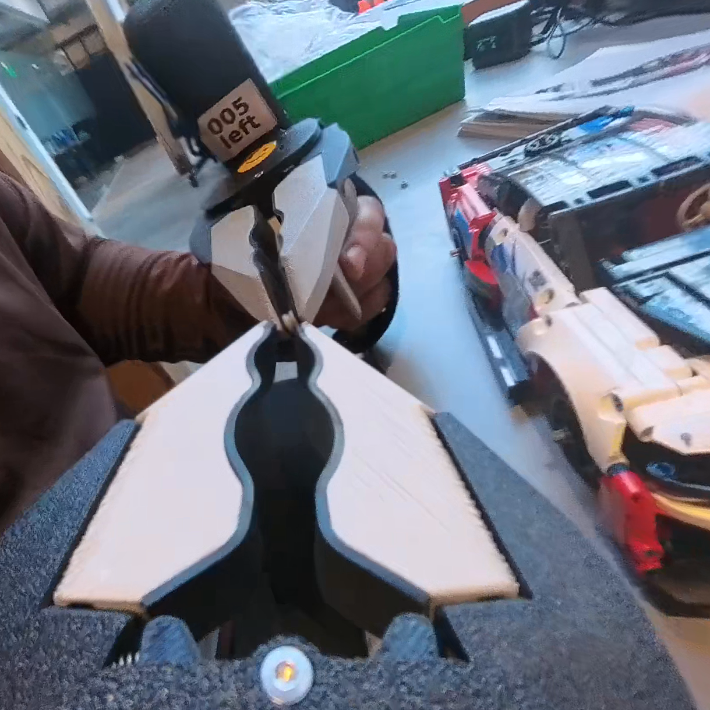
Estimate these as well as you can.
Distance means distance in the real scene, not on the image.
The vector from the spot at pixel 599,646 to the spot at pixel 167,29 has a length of 10.2 in.
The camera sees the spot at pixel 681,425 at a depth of 5.8 in.
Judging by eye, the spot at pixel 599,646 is 2.4 in from the camera.
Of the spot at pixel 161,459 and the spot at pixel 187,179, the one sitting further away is the spot at pixel 187,179.
